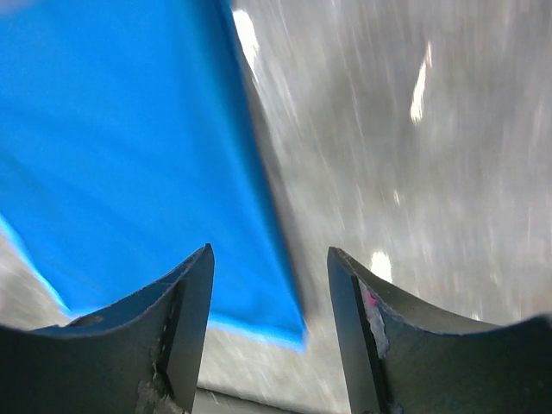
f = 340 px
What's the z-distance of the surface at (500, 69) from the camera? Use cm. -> 13.9 centimeters.
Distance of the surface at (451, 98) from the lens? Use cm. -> 15.0 centimeters.
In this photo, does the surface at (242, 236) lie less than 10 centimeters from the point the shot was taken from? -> No.
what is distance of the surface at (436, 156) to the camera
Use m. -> 0.166 meters.
